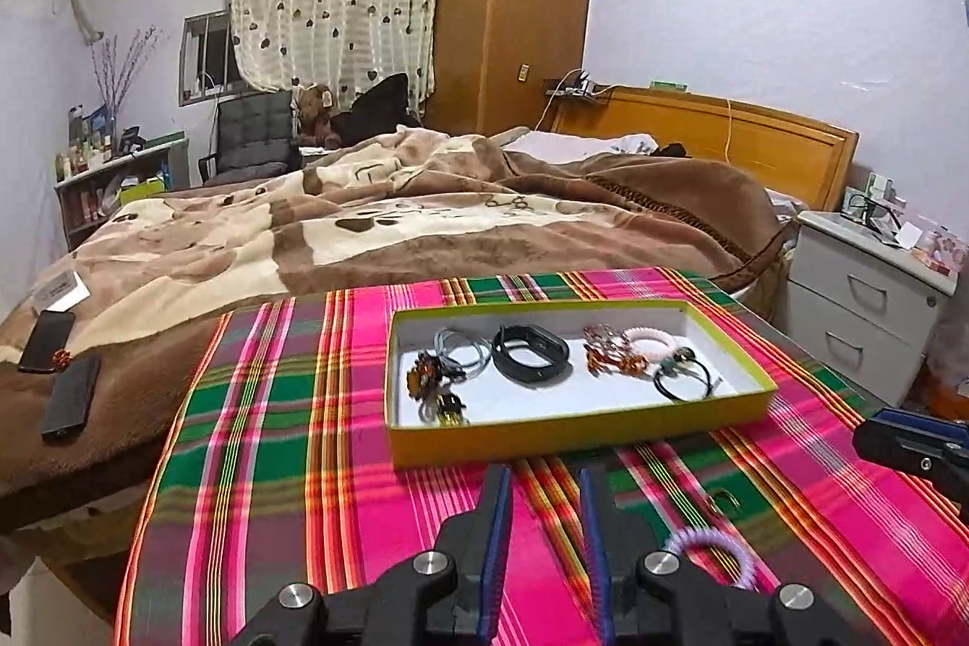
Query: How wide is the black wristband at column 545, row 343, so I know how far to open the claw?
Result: ~62 millimetres
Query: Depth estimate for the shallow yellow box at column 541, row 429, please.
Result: ~263 millimetres
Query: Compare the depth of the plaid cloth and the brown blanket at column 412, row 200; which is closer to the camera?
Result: the plaid cloth
